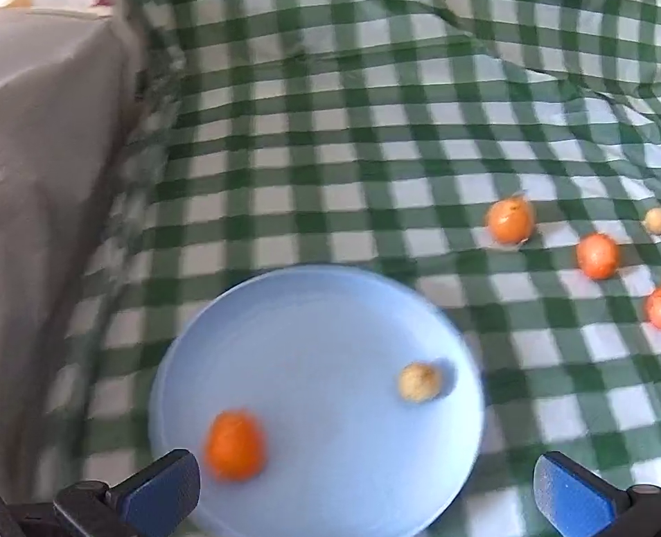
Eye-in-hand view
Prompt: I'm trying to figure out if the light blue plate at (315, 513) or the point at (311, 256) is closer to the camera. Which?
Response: the light blue plate at (315, 513)

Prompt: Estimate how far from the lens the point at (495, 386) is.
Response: approx. 319 mm

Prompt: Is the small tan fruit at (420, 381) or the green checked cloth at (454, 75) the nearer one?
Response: the small tan fruit

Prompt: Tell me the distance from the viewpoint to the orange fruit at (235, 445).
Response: approx. 263 mm

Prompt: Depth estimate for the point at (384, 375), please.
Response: approx. 318 mm

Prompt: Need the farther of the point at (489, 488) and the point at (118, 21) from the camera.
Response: the point at (118, 21)

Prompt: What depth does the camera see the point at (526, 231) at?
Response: approx. 395 mm

